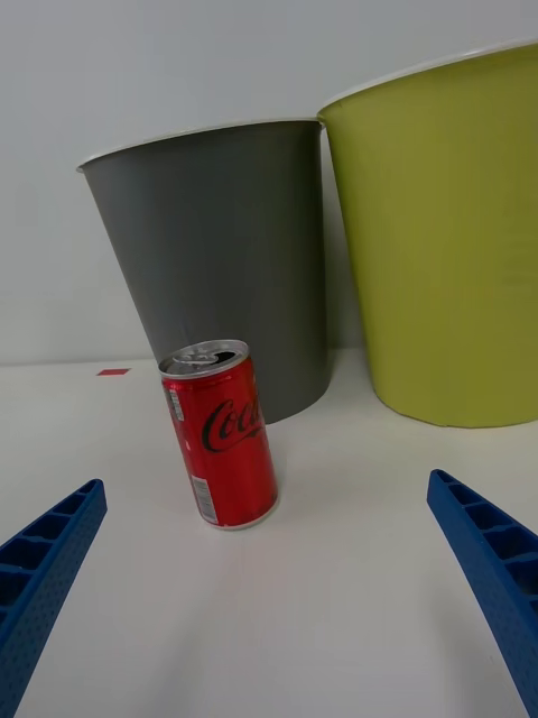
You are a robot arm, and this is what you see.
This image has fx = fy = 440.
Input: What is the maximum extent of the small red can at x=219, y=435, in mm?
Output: Looks like 113 mm.
